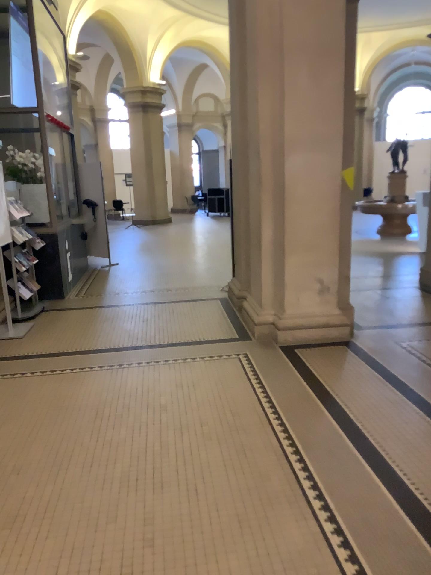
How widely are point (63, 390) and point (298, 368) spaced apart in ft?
6.17

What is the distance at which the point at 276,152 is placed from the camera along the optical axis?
4.24 m

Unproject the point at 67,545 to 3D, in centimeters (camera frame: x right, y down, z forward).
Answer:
(-64, 115, 207)

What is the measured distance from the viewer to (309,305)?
4492mm

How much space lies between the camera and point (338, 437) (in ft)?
9.34

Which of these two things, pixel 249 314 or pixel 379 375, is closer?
pixel 379 375

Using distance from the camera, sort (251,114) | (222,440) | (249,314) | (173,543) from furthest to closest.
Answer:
1. (249,314)
2. (251,114)
3. (222,440)
4. (173,543)

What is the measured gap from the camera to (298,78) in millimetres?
4051

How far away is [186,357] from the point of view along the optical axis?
4.23 meters

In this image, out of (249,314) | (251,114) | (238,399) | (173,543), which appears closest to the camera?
(173,543)

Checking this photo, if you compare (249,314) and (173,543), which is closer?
(173,543)

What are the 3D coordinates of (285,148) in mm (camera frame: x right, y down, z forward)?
(619, -1166, 4164)

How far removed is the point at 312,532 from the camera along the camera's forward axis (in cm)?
210

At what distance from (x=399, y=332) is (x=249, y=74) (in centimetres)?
280

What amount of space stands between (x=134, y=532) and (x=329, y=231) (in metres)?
3.09

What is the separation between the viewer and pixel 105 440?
290 centimetres

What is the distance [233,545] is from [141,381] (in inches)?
73.1

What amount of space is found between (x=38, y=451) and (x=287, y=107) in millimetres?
3271

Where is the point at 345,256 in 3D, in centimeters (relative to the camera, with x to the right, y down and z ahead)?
(124, -24, 450)

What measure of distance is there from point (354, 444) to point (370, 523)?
658 mm

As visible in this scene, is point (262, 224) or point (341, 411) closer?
point (341, 411)

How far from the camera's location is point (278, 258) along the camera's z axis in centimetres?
441

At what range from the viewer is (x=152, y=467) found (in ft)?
8.57
